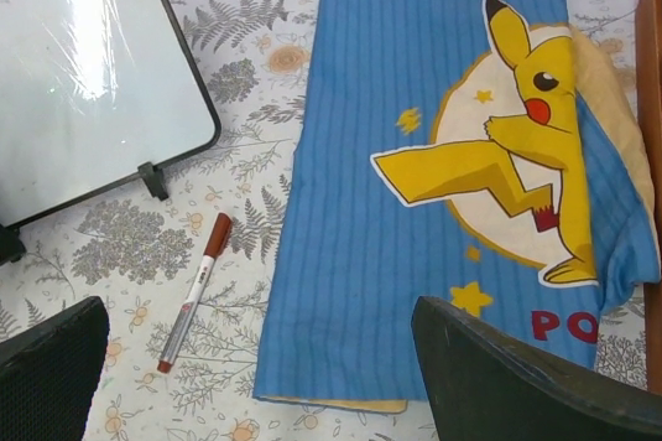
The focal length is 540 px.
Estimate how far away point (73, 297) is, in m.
0.473
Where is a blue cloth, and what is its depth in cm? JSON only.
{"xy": [374, 253], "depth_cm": 40.0}
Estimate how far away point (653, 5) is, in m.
0.398
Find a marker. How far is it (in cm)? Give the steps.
Location: (222, 231)
Endpoints: (164, 372), (227, 217)
Apparent size = √((227 - 164)² + (372 - 217)²) = 167 px
Actual size ≈ 13.7 cm
Depth = focal length · actual size / apparent size = 540 · 13.7 / 167 = 44.3 cm
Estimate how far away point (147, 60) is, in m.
0.468
